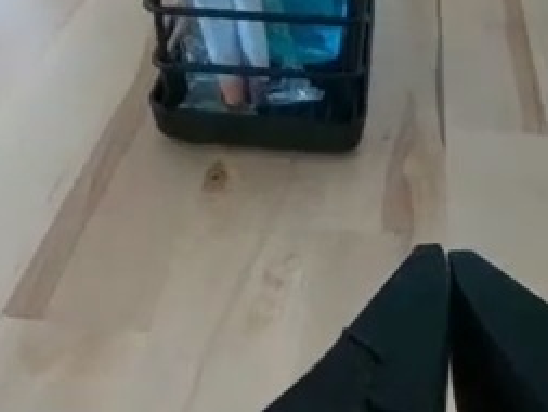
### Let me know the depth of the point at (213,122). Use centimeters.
The camera is 26.7 centimeters from the point at (213,122).

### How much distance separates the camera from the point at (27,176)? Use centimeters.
Somewhere near 26.5 centimeters.

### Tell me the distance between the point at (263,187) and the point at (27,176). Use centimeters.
Best guess: 8.4 centimeters.

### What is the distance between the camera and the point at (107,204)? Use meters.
I'd estimate 0.253 meters.

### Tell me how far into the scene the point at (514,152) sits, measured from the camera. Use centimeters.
The camera is 26.8 centimeters from the point at (514,152).

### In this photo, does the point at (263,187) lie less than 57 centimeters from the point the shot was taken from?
yes

